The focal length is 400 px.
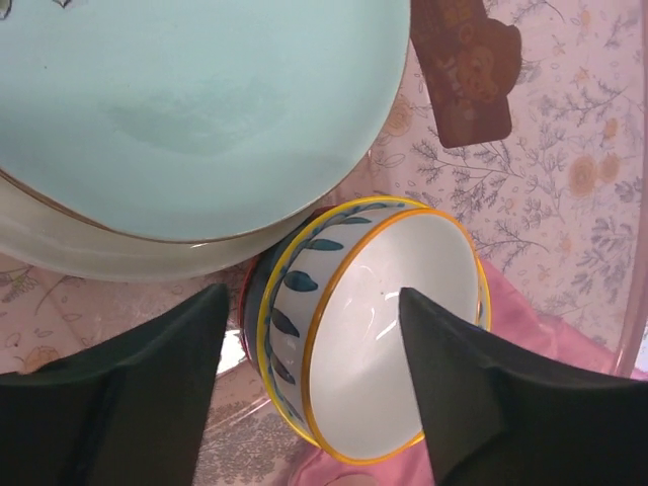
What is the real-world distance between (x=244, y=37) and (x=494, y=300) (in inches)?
11.51

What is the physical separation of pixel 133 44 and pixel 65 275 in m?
0.135

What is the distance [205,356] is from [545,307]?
14.87 inches

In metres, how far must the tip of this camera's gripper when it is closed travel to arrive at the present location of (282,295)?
0.013

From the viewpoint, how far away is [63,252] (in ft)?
0.536

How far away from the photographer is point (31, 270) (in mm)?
214

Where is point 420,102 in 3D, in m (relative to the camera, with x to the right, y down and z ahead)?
(0.077, -0.106, 0.290)

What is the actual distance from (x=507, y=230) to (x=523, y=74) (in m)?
0.131

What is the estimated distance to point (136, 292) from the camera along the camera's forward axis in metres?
0.237

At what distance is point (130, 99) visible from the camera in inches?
6.06

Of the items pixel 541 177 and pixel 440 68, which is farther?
pixel 541 177

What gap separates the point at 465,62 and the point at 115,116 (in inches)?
6.68

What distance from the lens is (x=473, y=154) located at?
12.57 inches

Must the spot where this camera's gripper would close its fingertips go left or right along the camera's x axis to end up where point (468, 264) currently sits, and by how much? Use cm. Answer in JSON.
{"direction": "right", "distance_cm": 7.6}

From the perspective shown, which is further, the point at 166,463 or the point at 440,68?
the point at 440,68

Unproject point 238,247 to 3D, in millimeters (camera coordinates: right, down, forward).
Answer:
(-37, 0, 190)

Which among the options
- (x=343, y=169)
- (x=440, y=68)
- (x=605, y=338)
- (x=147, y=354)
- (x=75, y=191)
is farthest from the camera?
(x=605, y=338)

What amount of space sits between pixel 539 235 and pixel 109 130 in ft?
1.188

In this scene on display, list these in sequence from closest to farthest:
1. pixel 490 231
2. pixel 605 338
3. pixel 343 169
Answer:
pixel 343 169
pixel 490 231
pixel 605 338

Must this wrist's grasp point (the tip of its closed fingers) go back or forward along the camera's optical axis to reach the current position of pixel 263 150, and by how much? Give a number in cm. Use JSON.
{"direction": "forward", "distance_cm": 2.5}

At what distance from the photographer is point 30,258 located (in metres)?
0.159

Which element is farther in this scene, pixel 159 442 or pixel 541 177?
pixel 541 177

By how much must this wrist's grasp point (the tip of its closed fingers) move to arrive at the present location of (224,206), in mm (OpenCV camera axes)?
(-37, -35, 19)

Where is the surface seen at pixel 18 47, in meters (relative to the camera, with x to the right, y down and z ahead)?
(-0.106, -0.071, 0.140)

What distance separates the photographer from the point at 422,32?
8.43 inches

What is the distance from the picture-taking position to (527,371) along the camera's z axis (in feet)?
0.236

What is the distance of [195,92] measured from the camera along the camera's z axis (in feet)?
0.536
